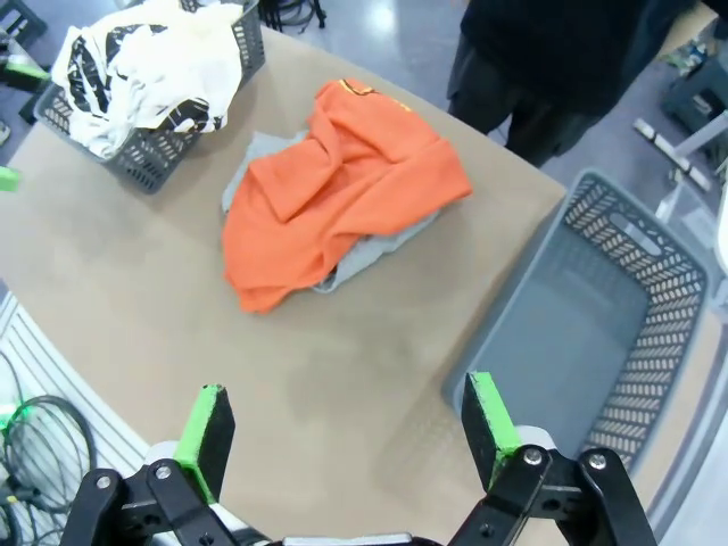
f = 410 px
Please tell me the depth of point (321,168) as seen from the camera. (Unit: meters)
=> 0.445
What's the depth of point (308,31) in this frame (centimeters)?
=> 161.2
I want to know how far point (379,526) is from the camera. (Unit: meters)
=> 0.438
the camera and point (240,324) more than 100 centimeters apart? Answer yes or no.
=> no
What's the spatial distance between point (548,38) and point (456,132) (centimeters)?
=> 24.2
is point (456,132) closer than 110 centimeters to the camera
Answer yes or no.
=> yes
